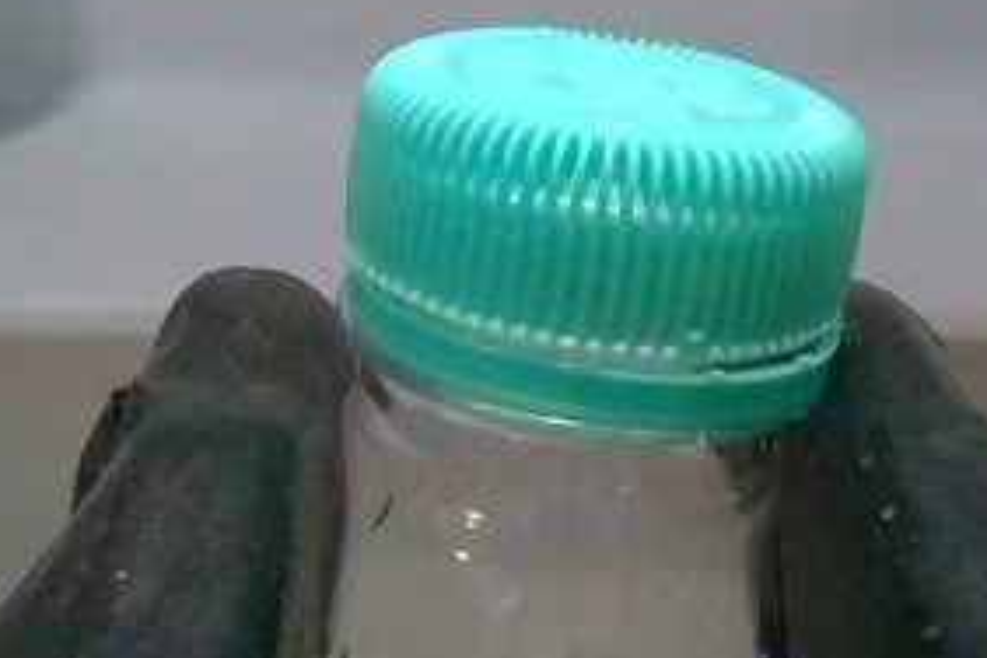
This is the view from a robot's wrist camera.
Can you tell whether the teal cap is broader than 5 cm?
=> No
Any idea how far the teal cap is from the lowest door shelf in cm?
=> 19.1
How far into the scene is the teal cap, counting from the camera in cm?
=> 7.2
